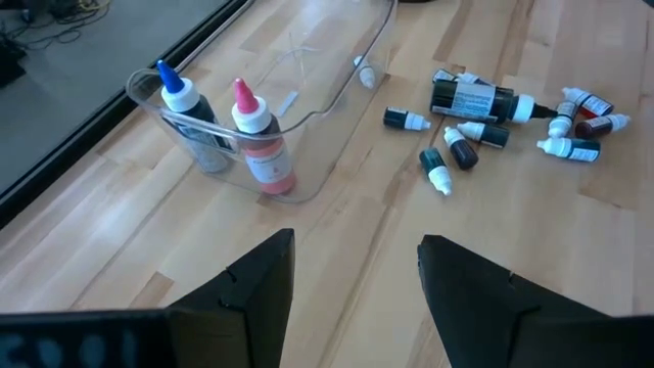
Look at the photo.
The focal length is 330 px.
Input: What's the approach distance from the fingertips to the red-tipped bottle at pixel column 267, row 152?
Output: 16.5 cm forward.
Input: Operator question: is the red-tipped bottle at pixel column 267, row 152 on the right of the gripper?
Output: No.
